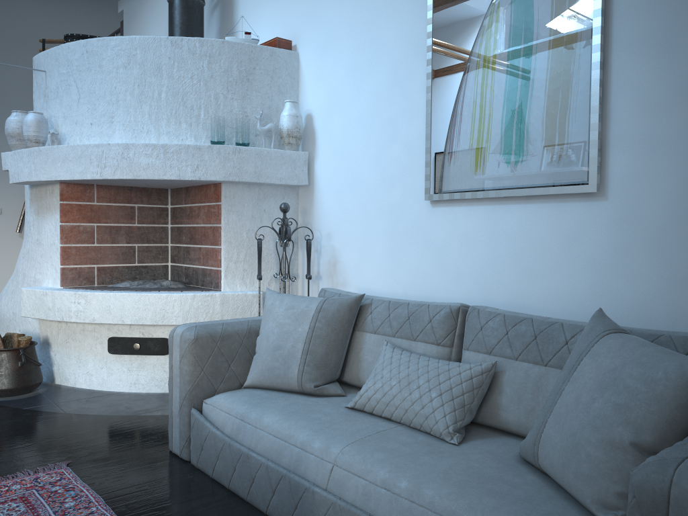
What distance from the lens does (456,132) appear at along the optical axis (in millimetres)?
3062

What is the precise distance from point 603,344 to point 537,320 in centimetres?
43

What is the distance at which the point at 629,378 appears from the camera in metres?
1.52

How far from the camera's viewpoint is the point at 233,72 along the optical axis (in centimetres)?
394

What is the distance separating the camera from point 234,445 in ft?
7.75

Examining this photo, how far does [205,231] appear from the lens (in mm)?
4068

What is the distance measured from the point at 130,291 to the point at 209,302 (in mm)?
524

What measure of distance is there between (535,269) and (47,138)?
3.28 metres

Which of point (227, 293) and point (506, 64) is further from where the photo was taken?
point (227, 293)

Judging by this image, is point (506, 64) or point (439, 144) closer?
point (506, 64)

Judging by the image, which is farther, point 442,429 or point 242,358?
point 242,358

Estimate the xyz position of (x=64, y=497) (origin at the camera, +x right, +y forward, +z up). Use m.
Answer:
(-1.09, 2.31, -0.93)

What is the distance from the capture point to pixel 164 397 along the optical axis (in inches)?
149

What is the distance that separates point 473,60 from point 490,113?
0.30 meters

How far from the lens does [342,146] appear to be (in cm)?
381

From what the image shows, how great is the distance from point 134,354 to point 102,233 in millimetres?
918

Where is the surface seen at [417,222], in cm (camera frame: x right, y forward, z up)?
(41, 333, 20)

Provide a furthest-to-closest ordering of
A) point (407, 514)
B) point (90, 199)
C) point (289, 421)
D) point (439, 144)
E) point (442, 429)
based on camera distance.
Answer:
point (90, 199) > point (439, 144) > point (289, 421) > point (442, 429) > point (407, 514)

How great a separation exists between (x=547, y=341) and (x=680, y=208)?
0.81 metres

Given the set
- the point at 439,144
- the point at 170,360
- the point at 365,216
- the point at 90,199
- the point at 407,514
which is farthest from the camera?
the point at 90,199

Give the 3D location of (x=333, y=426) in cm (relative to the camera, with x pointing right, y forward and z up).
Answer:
(-4, 217, -61)

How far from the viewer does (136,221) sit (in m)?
4.33

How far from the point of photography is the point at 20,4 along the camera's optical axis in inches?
286
